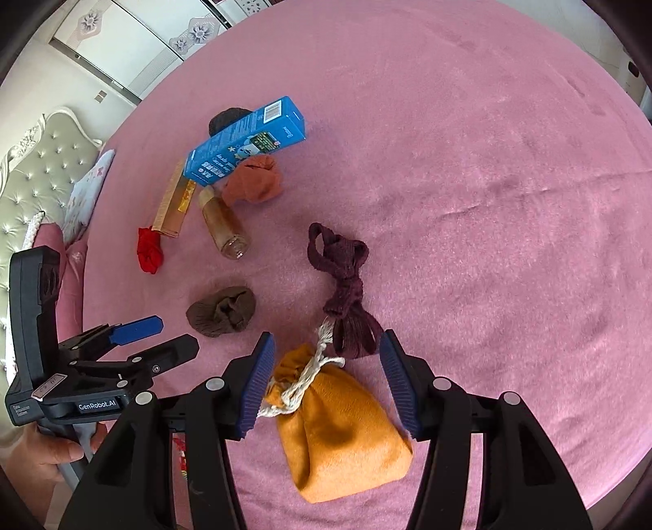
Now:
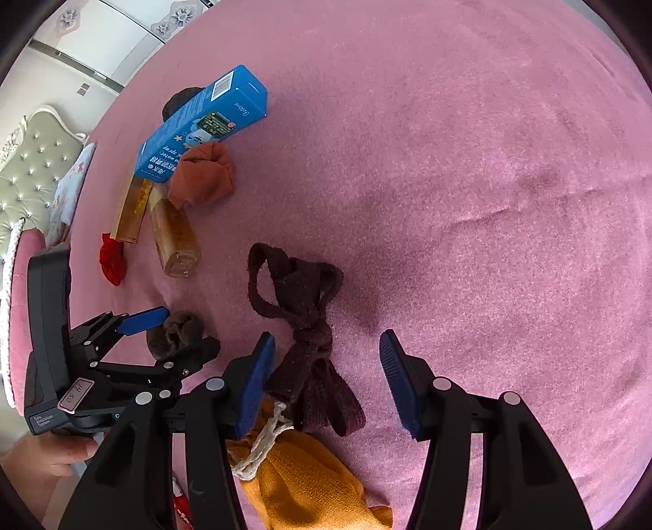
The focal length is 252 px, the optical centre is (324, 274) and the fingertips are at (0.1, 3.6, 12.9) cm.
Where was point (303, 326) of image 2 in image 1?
[346, 276]
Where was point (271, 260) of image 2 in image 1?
[324, 234]
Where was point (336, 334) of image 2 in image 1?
[365, 289]
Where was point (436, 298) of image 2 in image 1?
[432, 262]
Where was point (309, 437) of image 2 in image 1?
[345, 369]
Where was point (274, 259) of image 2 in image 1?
[325, 233]
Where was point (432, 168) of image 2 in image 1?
[428, 181]
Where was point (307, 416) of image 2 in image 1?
[345, 349]
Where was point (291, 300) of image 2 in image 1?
[337, 258]
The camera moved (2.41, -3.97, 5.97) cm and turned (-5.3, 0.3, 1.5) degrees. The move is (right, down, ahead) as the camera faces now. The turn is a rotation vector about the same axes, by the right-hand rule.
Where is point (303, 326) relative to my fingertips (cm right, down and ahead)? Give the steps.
Match in image 1: (346, 276)
Lens distortion: small
With the camera's turn undone = (346, 276) rotated by (5.3, -0.3, -1.5) degrees = (344, 252)
Parallax in y = 252 - 326 = -74 px
Pixels from centre = 252 - 274 = -22 px
Depth = (focal length × move down - pixels from centre × move ahead) / parallax = (252 × (-3.97) - (-22) × 5.97) / (-74) = (-1000.44 - (-131.34)) / (-74) = -869.1 / (-74) = 11.7 cm
Right of the camera = (x - centre x) × depth / focal length = (303 - 324) × 11.7 / 252 = -1.0 cm
Down from the camera = (y - centre y) × depth / focal length = (326 - 274) × 11.7 / 252 = 2.4 cm
Offset = (right, down, depth) - fingertips = (-1.0, 2.4, 11.7) - (0.1, 3.6, 12.9) = (-1.1, -1.2, -1.2) cm
Would the fingertips close on that exact spot? maybe
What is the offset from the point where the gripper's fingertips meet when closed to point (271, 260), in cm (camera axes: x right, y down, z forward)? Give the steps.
Match in image 1: (324, 234)
Lens distortion: small
With the camera's turn undone = (324, 234) rotated by (5.3, -0.3, -1.5) degrees = (321, 210)
Parallax in x = 321 - 271 = 50 px
Pixels from centre = 321 - 324 = -3 px
Depth = (focal length × move right - pixels from centre × move ahead) / parallax = (252 × 2.41 - (-3) × 5.97) / 50 = (607.32 - (-17.91)) / 50 = 625.23 / 50 = 12.5 cm
Right of the camera = (x - centre x) × depth / focal length = (271 - 324) × 12.5 / 252 = -2.6 cm
Down from the camera = (y - centre y) × depth / focal length = (260 - 274) × 12.5 / 252 = -0.7 cm
Offset = (right, down, depth) - fingertips = (-2.6, -0.7, 12.5) - (0.1, 3.6, 12.9) = (-2.7, -4.3, -0.4) cm
Would the fingertips close on that exact spot? no
